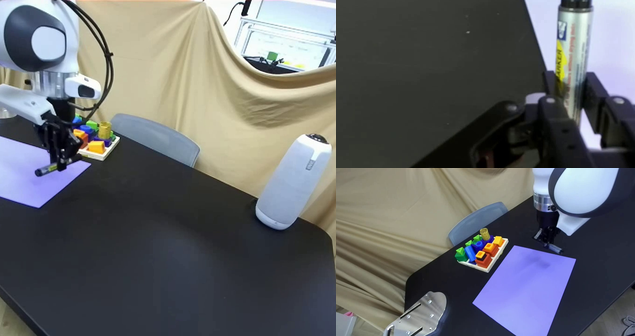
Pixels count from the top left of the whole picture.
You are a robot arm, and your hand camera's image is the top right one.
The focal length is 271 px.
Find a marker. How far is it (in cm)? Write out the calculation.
Location: (574, 43)
Edge pixels: (555, 57), (587, 60)
Apparent size = sqrt((587 - 555)^2 + (60 - 57)^2) = 32 px
Physical size ≈ 1.8 cm
Depth = focal length * physical size / apparent size = 271 * 1.8 / 32 = 15.2 cm
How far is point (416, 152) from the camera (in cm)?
27.6
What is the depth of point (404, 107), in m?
0.251
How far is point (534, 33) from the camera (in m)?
0.219
